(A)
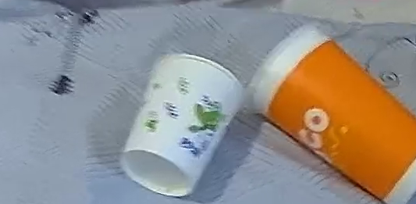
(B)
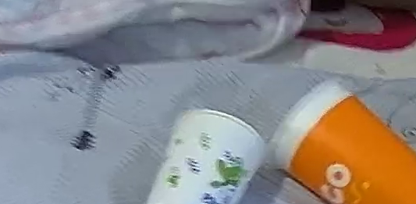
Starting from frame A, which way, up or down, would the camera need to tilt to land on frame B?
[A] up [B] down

A

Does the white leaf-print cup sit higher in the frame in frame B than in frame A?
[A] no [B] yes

A

